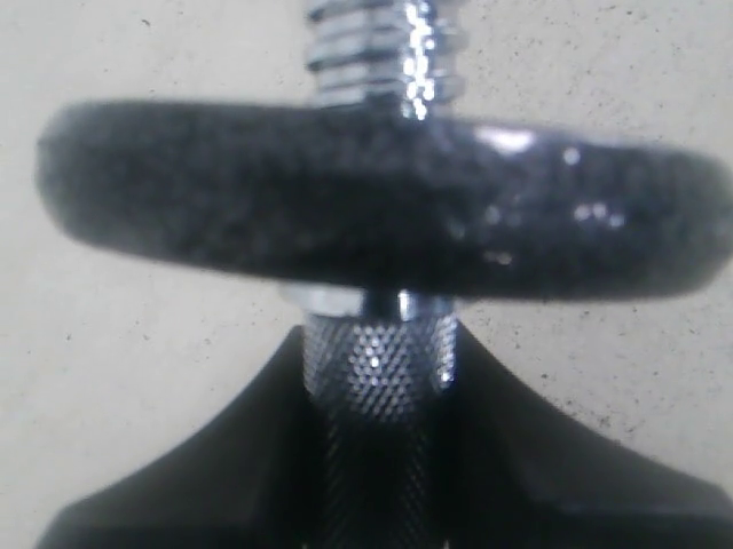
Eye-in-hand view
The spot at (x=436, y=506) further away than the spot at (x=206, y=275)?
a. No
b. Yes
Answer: a
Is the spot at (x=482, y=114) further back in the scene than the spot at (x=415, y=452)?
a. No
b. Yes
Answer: b
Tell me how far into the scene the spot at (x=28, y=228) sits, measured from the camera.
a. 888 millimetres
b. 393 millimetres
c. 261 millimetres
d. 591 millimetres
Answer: c
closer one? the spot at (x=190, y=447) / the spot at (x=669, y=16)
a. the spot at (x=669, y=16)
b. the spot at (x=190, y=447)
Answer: b
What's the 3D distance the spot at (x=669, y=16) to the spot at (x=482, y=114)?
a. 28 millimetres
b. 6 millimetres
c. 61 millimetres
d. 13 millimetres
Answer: c
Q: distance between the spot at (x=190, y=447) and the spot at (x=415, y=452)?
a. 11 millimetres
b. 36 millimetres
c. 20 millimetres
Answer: b
